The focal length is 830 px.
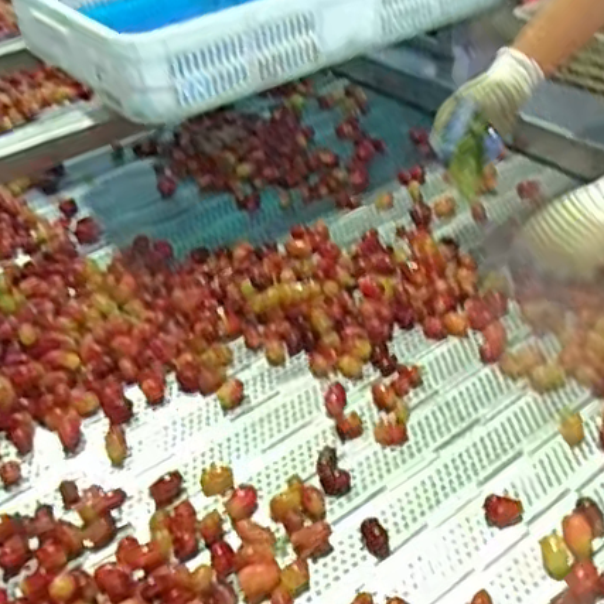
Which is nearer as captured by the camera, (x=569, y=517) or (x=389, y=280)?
(x=569, y=517)

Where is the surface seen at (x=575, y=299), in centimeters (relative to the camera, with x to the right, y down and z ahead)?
(28.8, -0.3, 86.6)

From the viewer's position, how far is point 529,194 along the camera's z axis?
3.407 ft

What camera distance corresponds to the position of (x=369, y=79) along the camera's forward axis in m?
1.370

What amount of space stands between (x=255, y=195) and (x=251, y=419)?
1.345ft

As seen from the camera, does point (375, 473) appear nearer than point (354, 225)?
Yes

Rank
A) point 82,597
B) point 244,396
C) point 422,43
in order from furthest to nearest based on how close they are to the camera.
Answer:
point 422,43
point 244,396
point 82,597

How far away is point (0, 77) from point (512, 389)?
1.016 meters

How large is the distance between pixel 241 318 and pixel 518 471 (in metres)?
0.333

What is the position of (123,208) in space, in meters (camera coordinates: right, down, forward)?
(-0.241, -0.127, 1.133)

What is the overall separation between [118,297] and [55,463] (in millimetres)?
211

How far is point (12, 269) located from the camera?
3.283 feet

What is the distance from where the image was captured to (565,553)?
0.631 metres

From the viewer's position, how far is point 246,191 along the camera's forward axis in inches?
45.47

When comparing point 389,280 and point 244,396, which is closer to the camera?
point 244,396

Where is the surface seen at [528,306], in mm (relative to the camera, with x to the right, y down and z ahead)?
(239, 5, 870)

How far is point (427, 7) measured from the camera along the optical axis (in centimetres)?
110.2

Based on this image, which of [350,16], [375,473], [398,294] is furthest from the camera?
[350,16]

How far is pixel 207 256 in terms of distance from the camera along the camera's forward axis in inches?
38.43

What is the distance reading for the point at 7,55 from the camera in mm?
1161

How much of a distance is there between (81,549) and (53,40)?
624mm

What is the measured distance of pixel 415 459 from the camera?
73.2cm

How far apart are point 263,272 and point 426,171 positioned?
299mm
